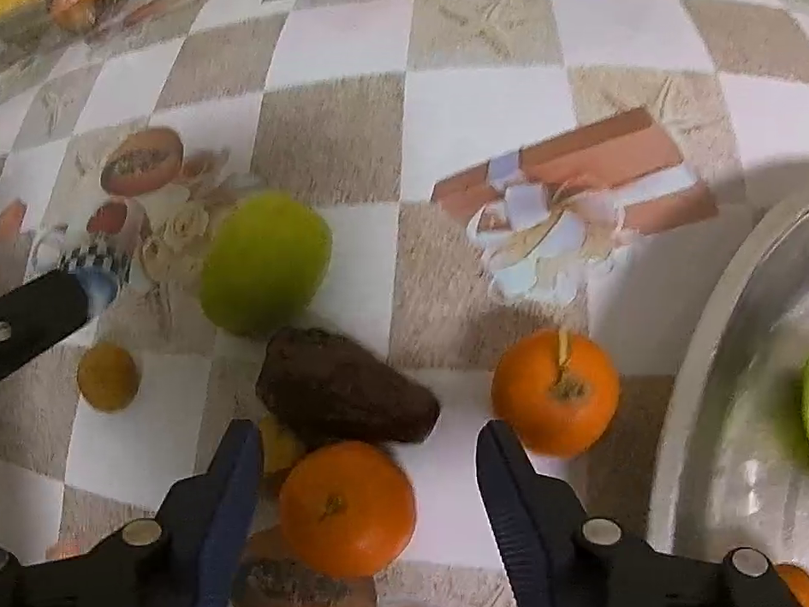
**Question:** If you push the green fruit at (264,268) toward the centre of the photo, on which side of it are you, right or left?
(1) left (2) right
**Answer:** 1

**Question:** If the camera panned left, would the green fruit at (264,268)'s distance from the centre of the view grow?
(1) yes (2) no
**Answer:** 2

